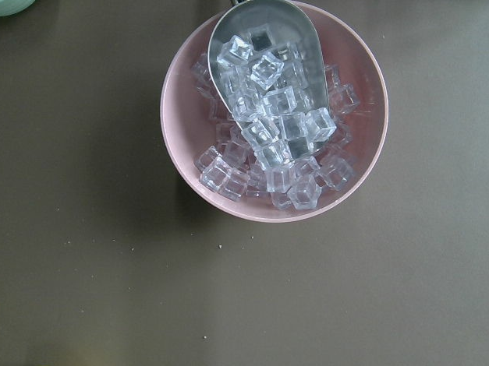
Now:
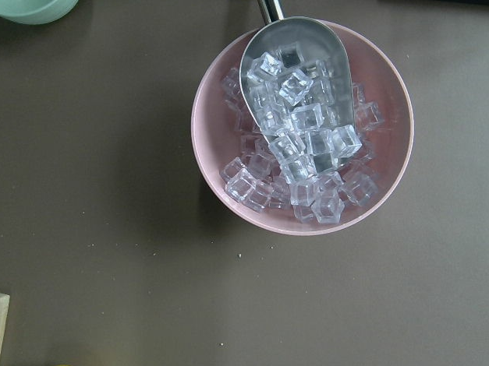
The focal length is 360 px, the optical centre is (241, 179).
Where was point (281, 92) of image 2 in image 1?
[252, 76]
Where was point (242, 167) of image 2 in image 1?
[217, 156]
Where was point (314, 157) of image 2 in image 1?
[289, 142]
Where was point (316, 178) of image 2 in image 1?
[292, 164]
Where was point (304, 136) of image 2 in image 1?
[278, 121]
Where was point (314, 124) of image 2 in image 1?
[287, 107]
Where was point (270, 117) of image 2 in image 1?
[242, 103]
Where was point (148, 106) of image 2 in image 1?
[120, 97]
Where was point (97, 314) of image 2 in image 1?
[76, 313]
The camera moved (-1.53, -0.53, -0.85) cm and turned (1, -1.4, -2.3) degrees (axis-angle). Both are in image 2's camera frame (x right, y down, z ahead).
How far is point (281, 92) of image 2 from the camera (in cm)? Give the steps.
Match in image 1: (252, 76)
Lens distortion: small
Corrected for the turn = (252, 76) rotated by (-1, 1.4, 2.3) degrees = (265, 83)
Parallax in x = 265 - 281 = -16 px
Pixels from centre = 265 - 241 = 24 px
Depth = (focal length * move right - pixels from centre * move ahead) / parallax = (360 * (-1.53) - 24 * (-0.85)) / (-16) = (-550.8 - (-20.4)) / (-16) = -530.4 / (-16) = 33.1 cm
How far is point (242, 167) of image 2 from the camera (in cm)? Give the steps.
Match in image 1: (217, 156)
Lens distortion: small
Corrected for the turn = (217, 156) rotated by (-1, 1.4, 2.3) degrees = (227, 162)
Parallax in x = 227 - 242 = -15 px
Pixels from centre = 227 - 241 = -14 px
Depth = (focal length * move right - pixels from centre * move ahead) / parallax = (360 * (-1.53) - (-14) * (-0.85)) / (-15) = (-550.8 - 11.9) / (-15) = -562.7 / (-15) = 37.5 cm
